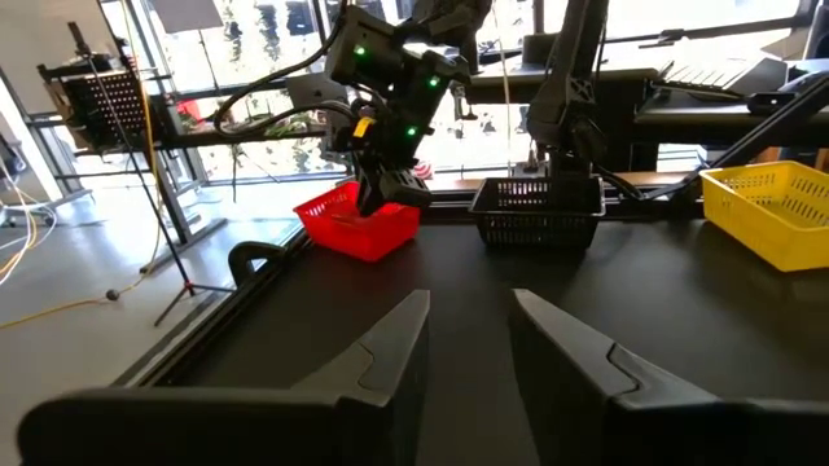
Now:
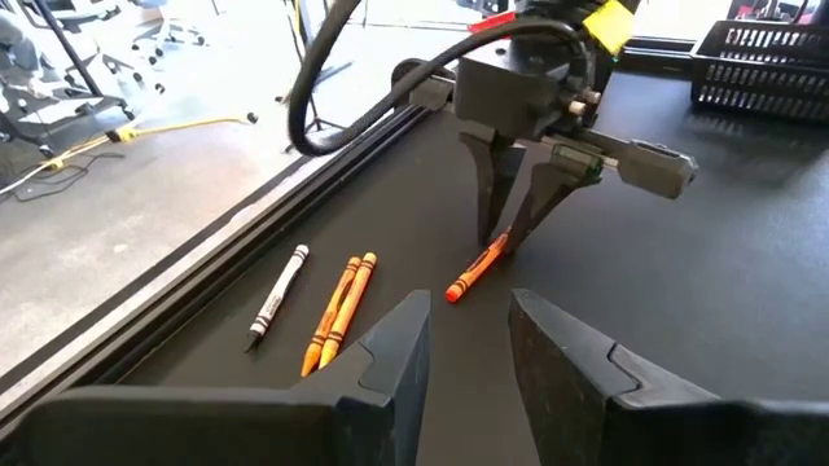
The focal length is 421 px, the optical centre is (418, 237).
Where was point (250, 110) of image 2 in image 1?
[109, 288]
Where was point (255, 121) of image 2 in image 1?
[116, 298]
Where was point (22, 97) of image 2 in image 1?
out of view
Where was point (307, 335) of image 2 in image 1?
out of view
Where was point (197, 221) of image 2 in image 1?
hidden
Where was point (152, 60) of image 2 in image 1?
out of view
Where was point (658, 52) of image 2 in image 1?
[451, 203]
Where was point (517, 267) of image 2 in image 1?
hidden
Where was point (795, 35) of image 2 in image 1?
[541, 184]
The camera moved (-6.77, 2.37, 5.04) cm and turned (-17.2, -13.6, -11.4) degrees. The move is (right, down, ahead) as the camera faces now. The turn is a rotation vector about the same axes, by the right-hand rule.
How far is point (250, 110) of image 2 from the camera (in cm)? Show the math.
Match in image 1: (109, 288)
Lens distortion: small
With the camera's turn undone = (109, 288) rotated by (17.2, 13.6, 11.4) degrees = (244, 115)
Parallax in x = 244 - 250 = -6 px, too small to triangulate
Depth by eye ≈ 265.0 cm
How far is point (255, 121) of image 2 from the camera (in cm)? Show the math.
Match in image 1: (116, 298)
Lens distortion: small
With the camera's turn undone = (116, 298) rotated by (17.2, 13.6, 11.4) degrees = (250, 126)
Parallax in x = 250 - 255 = -5 px, too small to triangulate
Depth by eye ≈ 252.7 cm
